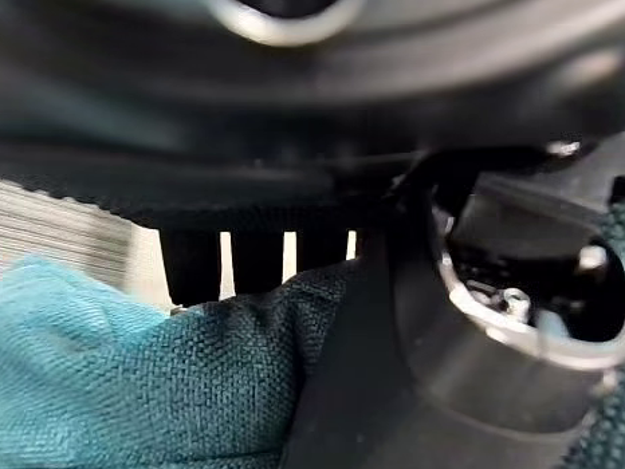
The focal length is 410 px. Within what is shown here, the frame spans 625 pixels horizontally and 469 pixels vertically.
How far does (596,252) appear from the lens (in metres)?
0.068

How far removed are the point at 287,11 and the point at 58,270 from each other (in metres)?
0.112

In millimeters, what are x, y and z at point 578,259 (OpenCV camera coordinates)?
(43, 4, 68)

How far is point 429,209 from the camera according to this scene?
0.217 ft

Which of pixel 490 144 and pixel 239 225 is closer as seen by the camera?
pixel 490 144

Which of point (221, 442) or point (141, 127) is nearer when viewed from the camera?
point (141, 127)

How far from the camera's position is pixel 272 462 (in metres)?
0.082

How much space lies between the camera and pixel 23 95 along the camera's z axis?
0.053 metres

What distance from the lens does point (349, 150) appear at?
0.195 ft

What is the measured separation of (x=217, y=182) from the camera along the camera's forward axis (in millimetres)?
66

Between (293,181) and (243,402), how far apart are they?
46mm

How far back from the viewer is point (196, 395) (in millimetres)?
78

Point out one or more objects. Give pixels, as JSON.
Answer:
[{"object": "fabric", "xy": [94, 434]}]

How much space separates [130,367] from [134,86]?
0.173ft

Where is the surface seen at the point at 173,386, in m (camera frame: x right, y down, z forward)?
(-0.028, 0.030, 0.077)

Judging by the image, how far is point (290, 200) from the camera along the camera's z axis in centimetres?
7.2

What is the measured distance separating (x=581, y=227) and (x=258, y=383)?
6.4 cm
